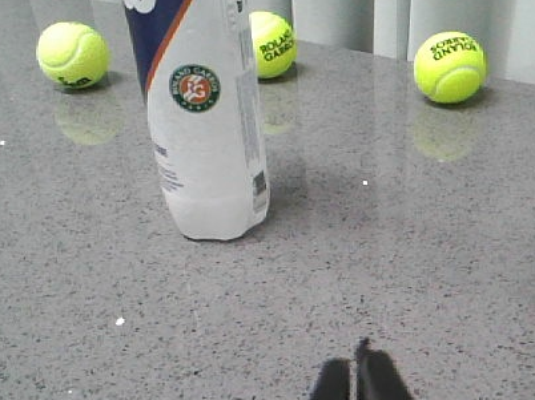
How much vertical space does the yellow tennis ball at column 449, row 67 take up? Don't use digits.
Six centimetres
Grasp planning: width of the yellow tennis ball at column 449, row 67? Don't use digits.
Seven centimetres
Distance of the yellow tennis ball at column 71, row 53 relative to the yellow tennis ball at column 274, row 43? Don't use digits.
Twenty centimetres
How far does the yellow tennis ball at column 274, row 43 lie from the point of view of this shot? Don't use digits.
Sixty-seven centimetres
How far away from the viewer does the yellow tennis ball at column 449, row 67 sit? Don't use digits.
Sixty centimetres
